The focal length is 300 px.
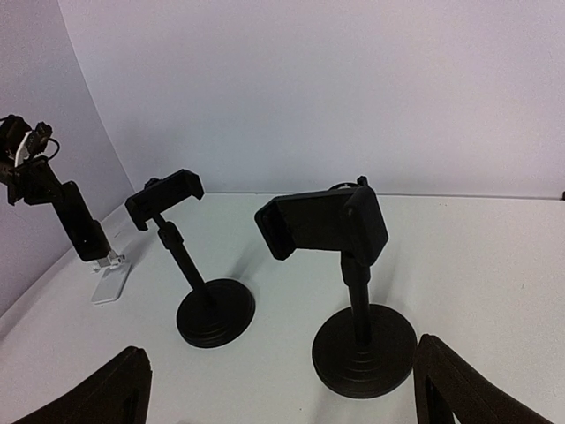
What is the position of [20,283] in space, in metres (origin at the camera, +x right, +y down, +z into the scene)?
(-0.667, 0.187, 0.583)

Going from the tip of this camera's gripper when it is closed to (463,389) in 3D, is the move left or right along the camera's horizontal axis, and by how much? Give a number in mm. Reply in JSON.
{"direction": "right", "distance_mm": 51}

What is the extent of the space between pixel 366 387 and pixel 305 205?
0.650 ft

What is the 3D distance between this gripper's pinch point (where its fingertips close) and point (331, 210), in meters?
0.09

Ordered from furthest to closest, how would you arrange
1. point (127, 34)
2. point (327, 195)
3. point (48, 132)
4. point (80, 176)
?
point (80, 176)
point (127, 34)
point (48, 132)
point (327, 195)

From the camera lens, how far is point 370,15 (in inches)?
15.15

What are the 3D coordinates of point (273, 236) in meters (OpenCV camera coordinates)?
(-0.002, 0.015, 0.188)

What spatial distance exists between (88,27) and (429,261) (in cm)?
93.8

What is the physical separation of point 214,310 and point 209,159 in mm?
418

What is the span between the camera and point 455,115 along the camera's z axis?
41.7 cm

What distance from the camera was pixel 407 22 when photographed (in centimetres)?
36.7

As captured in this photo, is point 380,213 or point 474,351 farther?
point 474,351

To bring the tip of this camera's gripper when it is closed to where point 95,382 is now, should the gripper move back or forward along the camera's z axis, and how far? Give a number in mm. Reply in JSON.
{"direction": "back", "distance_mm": 29}

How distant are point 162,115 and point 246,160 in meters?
0.25

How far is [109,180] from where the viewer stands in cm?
84.8

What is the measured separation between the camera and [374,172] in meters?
0.55

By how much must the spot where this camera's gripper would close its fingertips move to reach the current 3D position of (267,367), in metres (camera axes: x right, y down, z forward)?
(-0.010, 0.120, 0.215)

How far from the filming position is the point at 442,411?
7.5 cm

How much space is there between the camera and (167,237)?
31.7 cm

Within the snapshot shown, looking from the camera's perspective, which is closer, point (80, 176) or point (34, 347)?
point (34, 347)

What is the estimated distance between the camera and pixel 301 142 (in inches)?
22.69

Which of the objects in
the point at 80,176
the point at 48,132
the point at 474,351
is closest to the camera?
the point at 474,351

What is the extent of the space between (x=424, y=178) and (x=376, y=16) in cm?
29.4

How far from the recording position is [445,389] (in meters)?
0.07

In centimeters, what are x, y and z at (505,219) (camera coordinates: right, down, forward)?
(35.4, 1.1, 37.8)

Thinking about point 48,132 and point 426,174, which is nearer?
point 48,132

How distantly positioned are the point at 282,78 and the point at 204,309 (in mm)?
407
